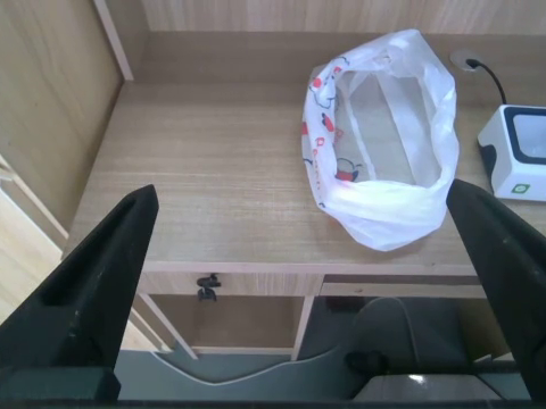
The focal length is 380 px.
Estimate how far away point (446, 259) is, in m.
0.434
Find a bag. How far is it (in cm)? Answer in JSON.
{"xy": [378, 134], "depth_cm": 53.5}
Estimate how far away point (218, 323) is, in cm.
97.4
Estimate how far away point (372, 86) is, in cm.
58.4
